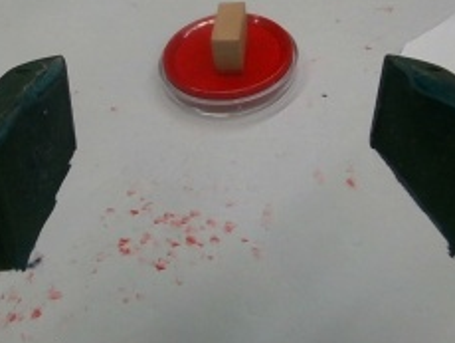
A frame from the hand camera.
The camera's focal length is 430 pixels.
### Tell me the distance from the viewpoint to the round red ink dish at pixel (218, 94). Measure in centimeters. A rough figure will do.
23 centimeters

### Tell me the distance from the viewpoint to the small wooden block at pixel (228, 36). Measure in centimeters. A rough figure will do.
22 centimeters

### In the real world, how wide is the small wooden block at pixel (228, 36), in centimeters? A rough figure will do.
2 centimeters

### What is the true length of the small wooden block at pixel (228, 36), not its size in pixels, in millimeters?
39 millimeters

